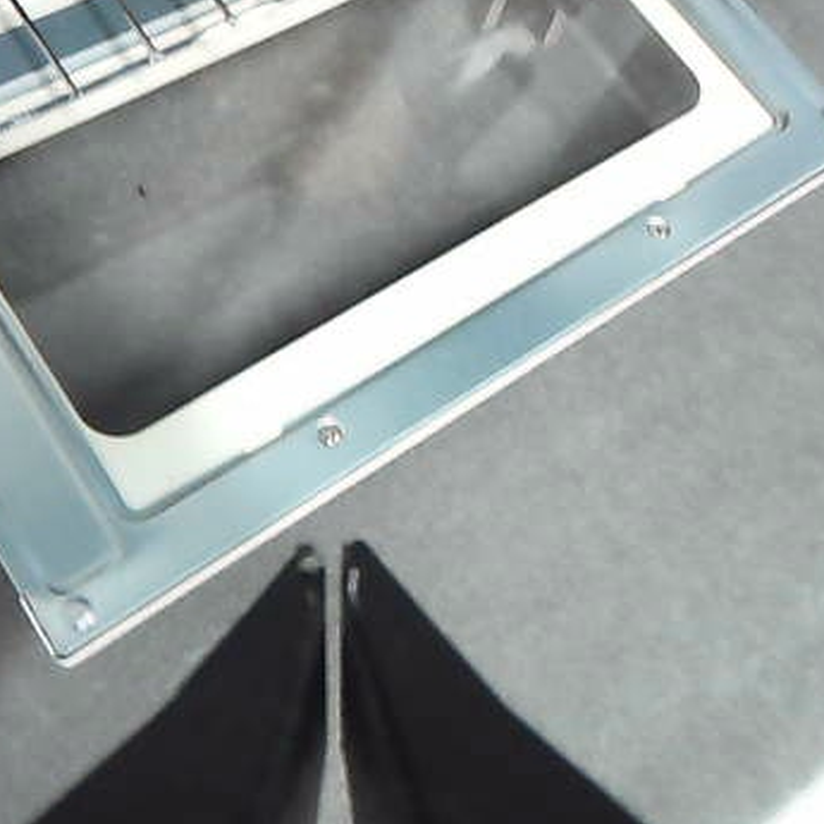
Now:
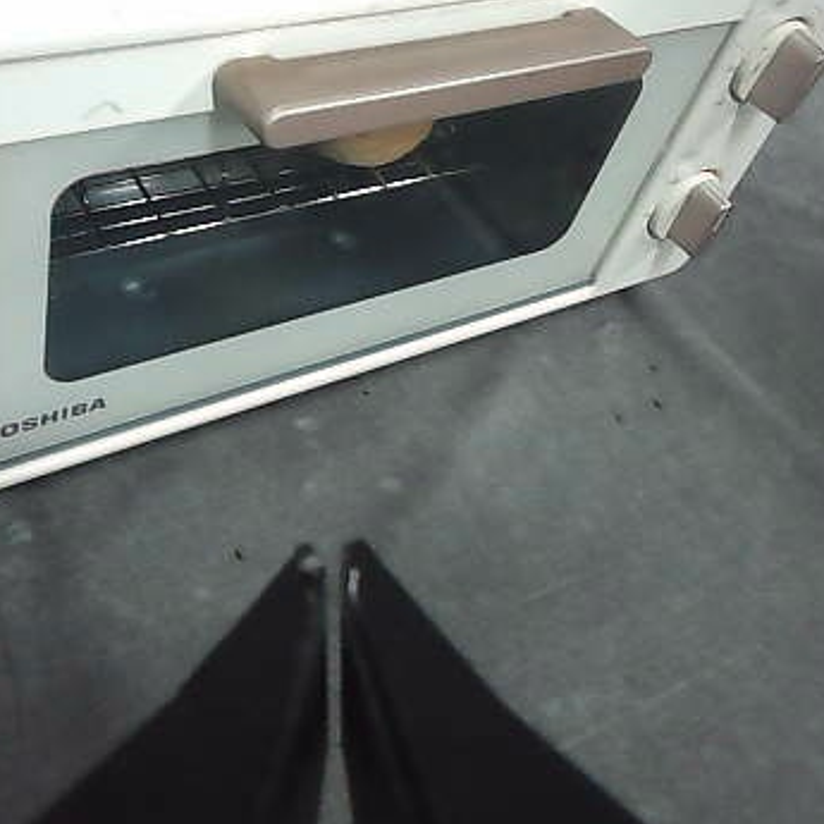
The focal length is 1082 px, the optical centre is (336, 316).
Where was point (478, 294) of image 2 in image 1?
out of view
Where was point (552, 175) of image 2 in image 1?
out of view
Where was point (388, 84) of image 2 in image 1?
out of view
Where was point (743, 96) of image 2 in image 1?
out of view
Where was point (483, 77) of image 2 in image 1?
out of view
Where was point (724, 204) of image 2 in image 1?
out of view
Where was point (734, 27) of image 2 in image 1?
out of view
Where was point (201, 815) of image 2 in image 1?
on the gripper
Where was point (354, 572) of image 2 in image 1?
on the gripper
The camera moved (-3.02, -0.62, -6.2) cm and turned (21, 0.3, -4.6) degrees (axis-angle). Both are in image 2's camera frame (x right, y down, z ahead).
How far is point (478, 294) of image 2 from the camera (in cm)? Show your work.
Same point in image 1: out of view, so can't triangulate
Depth by eye ≈ 45.4 cm
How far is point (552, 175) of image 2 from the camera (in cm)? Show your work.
Same point in image 1: out of view, so can't triangulate
Depth by eye ≈ 44.1 cm
